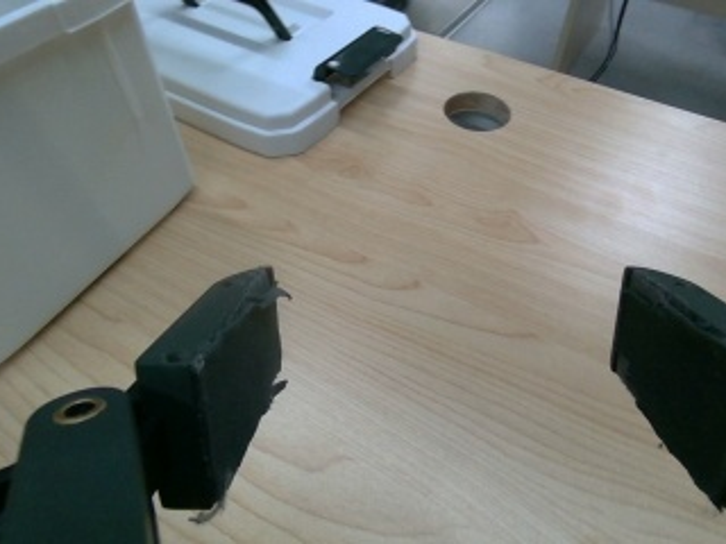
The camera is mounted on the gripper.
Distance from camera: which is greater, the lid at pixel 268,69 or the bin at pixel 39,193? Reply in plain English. Between the lid at pixel 268,69 and the bin at pixel 39,193, the greater distance from the camera belongs to the lid.
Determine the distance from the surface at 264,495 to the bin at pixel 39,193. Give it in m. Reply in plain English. Going straight from the surface at 264,495 to the bin at pixel 39,193 covers 0.158 m.
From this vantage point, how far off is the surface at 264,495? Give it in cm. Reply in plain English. In camera coordinates, the surface at 264,495 has a depth of 20.1 cm.
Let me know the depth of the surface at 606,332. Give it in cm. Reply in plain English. Relative to the camera, the surface at 606,332 sits at a depth of 23.9 cm.
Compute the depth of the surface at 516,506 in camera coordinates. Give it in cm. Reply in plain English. In camera coordinates, the surface at 516,506 has a depth of 19.2 cm.
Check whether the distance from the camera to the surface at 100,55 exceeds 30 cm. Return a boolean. False
